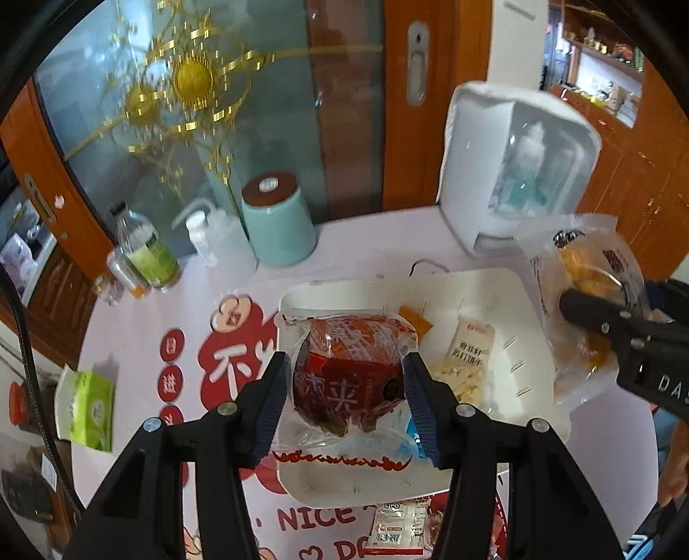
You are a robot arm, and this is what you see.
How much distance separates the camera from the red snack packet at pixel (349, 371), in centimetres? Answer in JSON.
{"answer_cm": 9.5}
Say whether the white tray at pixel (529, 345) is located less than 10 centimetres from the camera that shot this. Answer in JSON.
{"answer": false}
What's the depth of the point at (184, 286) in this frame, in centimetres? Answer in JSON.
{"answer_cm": 43.4}
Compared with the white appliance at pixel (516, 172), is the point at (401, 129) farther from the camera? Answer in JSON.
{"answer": true}
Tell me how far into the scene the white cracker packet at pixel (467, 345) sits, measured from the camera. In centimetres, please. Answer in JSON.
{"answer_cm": 32.4}
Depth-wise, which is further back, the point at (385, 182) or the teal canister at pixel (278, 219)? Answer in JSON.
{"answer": "point at (385, 182)"}
